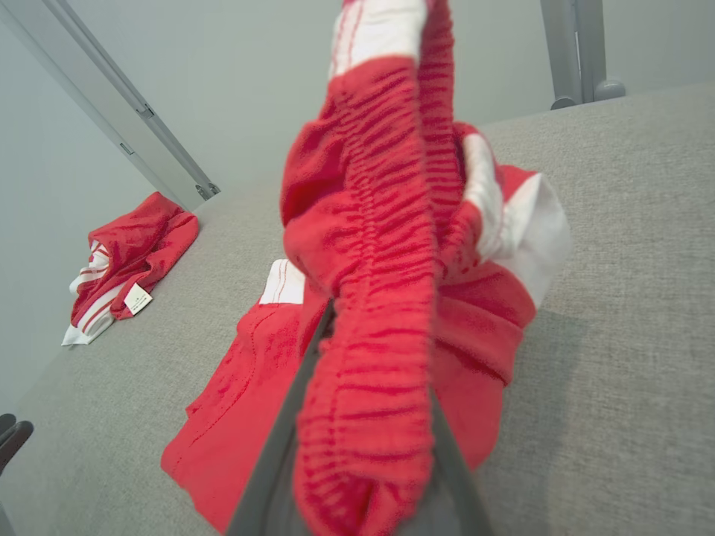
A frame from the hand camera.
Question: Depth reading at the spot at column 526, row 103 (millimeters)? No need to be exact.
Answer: 561

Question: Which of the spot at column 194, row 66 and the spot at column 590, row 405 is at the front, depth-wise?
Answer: spot at column 590, row 405

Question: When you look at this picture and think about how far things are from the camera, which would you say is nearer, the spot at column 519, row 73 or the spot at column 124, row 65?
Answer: spot at column 519, row 73

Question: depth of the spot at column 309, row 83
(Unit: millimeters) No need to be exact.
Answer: 692

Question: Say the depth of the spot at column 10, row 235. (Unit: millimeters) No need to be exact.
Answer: 732

